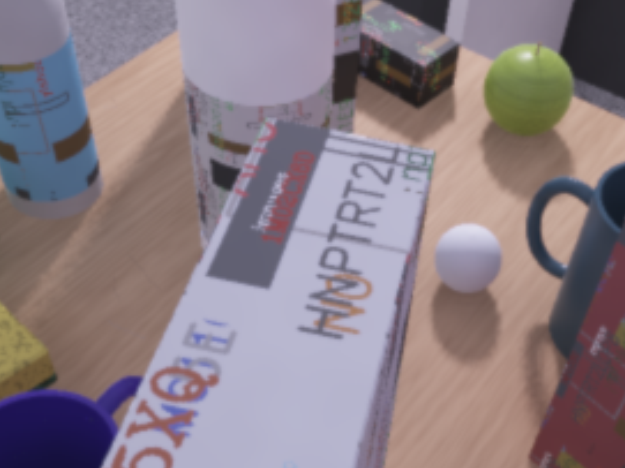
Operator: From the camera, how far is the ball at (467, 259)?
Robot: About 52.6cm
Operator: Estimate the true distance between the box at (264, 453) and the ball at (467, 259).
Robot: About 33.7cm
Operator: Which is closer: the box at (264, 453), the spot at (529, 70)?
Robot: The box at (264, 453)
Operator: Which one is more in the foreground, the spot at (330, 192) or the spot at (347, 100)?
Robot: The spot at (330, 192)
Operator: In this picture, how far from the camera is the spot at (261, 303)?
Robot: About 24.3cm
